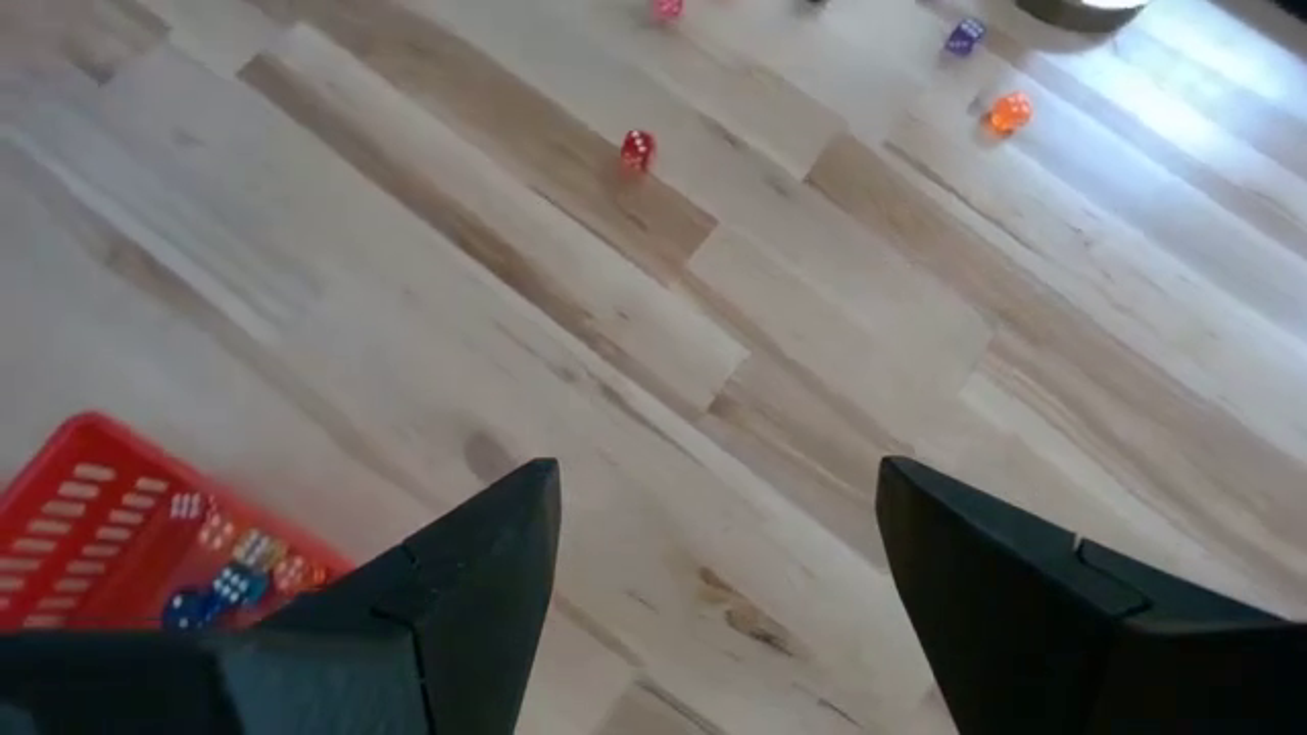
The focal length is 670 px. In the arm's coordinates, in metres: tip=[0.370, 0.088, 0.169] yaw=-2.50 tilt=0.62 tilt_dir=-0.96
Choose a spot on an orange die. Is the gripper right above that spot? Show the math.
Orange die: at (1009, 113)
Where the gripper would land: (683, 519)
Error right in the picture ≈ 0.171 m
Error up in the picture ≈ 0.206 m
Picture right, in the arm's axes = (cos(yaw), sin(yaw)) = (cos(-2.50), sin(-2.50)) = (-0.801, -0.598)
Picture up, in the arm's axes = (-sin(yaw), cos(yaw)) = (0.598, -0.801)
Move = error right × picture right + error up × picture up = 0.171 × (-0.801, -0.598) + 0.206 × (0.598, -0.801) = (-0.014, -0.267) m
Goal = tip + move = (0.370, 0.088) + (-0.014, -0.267) = (0.356, -0.179) m
Distance to move = √((-0.014)² + (-0.267)²) = 0.267 m
Lined up (within 0.02 m)? 0.267 ≥ 0.02, so no
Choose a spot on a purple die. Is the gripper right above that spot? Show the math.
Purple die: at (960, 37)
Where the gripper would land: (683, 519)
Error right in the picture ≈ 0.150 m
Error up in the picture ≈ 0.250 m
Picture right, in the arm's axes = (cos(yaw), sin(yaw)) = (cos(-2.50), sin(-2.50)) = (-0.801, -0.598)
Picture up, in the arm's axes = (-sin(yaw), cos(yaw)) = (0.598, -0.801)
Move = error right × picture right + error up × picture up = 0.150 × (-0.801, -0.598) + 0.250 × (0.598, -0.801) = (0.029, -0.290) m
Goal = tip + move = (0.370, 0.088) + (0.029, -0.290) = (0.399, -0.202) m
Distance to move = √(0.029² + (-0.290)²) = 0.291 m
Lined up (within 0.02 m)? 0.291 ≥ 0.02, so no
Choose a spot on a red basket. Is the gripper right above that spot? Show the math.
Red basket: at (103, 552)
Where the gripper would land: (683, 519)
Error right in the picture ≈ -0.221 m
Error up in the picture ≈ -0.016 m
Picture right, in the arm's axes = (cos(yaw), sin(yaw)) = (cos(-2.50), sin(-2.50)) = (-0.801, -0.598)
Picture up, in the arm's axes = (-sin(yaw), cos(yaw)) = (0.598, -0.801)
Move = error right × picture right + error up × picture up = -0.221 × (-0.801, -0.598) + (-0.016) × (0.598, -0.801) = (0.167, 0.145) m
Goal = tip + move = (0.370, 0.088) + (0.167, 0.145) = (0.537, 0.233) m
Distance to move = √(0.167² + 0.145²) = 0.221 m
Lined up (within 0.02 m)? 0.221 ≥ 0.02, so no
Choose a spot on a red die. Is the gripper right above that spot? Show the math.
Red die: at (638, 143)
Where the gripper would land: (683, 519)
Error right in the picture ≈ -0.021 m
Error up in the picture ≈ 0.172 m
Picture right, in the arm's axes = (cos(yaw), sin(yaw)) = (cos(-2.50), sin(-2.50)) = (-0.801, -0.598)
Picture up, in the arm's axes = (-sin(yaw), cos(yaw)) = (0.598, -0.801)
Move = error right × picture right + error up × picture up = -0.021 × (-0.801, -0.598) + 0.172 × (0.598, -0.801) = (0.120, -0.125) m
Goal = tip + move = (0.370, 0.088) + (0.120, -0.125) = (0.490, -0.037) m
Distance to move = √(0.120² + (-0.125)²) = 0.173 m
Lined up (within 0.02 m)? 0.173 ≥ 0.02, so no
